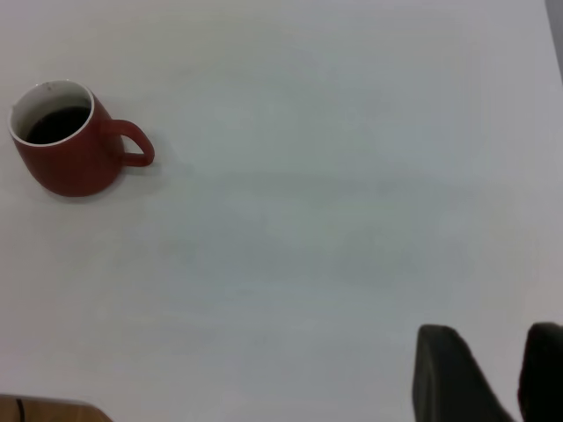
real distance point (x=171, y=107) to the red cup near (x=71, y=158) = 6.2 inches
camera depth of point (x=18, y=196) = 22.5 inches
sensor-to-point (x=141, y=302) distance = 20.2 inches
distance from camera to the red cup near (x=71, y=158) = 20.3 inches
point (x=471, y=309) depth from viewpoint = 20.1 inches
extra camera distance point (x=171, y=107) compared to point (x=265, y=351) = 5.7 inches
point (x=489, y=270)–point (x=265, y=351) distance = 9.2 inches
